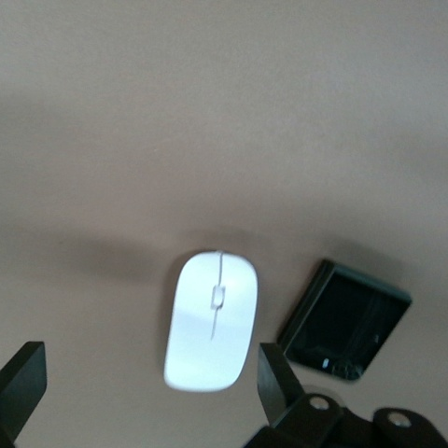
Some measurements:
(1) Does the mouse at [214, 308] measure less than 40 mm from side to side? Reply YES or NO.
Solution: NO
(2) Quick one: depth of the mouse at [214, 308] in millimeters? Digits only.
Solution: 242
